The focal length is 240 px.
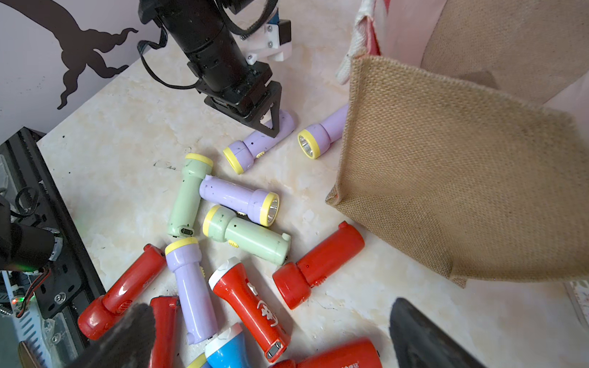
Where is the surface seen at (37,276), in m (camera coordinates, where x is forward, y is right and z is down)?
(0.340, -0.398, 0.134)

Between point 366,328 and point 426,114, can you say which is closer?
point 426,114

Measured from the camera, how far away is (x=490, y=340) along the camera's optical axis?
0.30 m

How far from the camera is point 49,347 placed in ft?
1.05

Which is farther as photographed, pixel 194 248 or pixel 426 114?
pixel 194 248

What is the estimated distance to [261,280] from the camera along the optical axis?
13.18 inches

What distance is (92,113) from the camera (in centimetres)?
47.6

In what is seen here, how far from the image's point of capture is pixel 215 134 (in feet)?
1.41

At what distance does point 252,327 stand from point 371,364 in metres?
0.13

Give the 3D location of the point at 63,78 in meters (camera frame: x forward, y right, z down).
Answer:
(0.489, -0.518, -0.220)

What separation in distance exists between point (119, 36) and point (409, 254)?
0.71 meters

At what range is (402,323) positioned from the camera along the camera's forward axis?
9.3 centimetres

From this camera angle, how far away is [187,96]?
46.6 centimetres

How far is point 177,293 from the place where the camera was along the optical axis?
0.34 m

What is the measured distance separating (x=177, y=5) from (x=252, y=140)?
0.19 metres

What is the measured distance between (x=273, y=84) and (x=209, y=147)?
0.568ft

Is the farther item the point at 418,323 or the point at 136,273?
the point at 136,273
